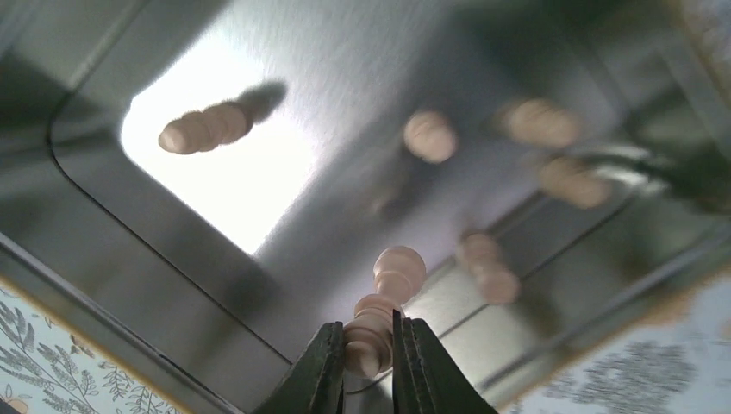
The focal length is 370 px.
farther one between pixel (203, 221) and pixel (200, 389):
Pixel (203, 221)
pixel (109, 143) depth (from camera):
0.146 m
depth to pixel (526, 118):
0.134 m
